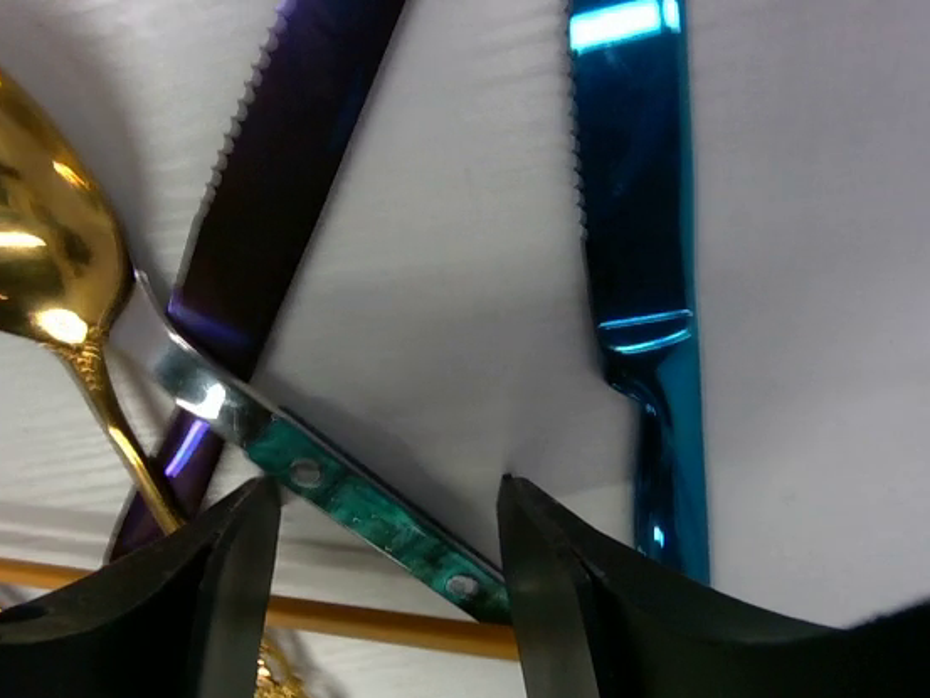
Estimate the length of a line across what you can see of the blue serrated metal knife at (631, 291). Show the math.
Actual size ≈ 1.9 cm
Opposite edges: (588, 294), (692, 289)
Size in the image = √((692 − 588)² + (294 − 289)²) = 104 px
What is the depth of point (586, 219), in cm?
11.8
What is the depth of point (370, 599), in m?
0.164
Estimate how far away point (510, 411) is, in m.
0.138
